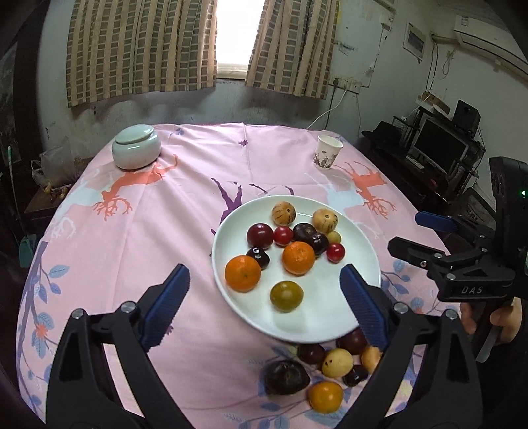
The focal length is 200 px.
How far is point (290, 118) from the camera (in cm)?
116.3
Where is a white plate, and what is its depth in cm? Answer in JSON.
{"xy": [330, 325], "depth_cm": 22.0}
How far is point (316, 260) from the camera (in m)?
0.305
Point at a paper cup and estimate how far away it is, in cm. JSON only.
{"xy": [327, 152], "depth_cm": 49.7}
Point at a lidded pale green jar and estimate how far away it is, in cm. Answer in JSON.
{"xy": [136, 150], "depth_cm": 39.4}
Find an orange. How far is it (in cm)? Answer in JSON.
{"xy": [243, 273], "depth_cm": 23.1}
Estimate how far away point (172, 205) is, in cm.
34.8
